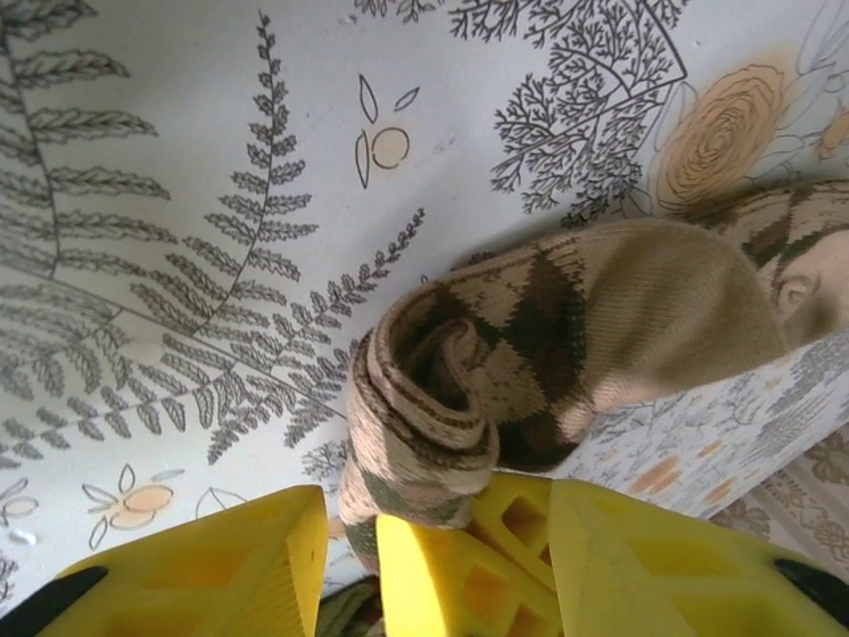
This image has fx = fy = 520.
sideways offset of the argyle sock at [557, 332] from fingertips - Right 3 centimeters
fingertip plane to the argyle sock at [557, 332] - 4 centimeters
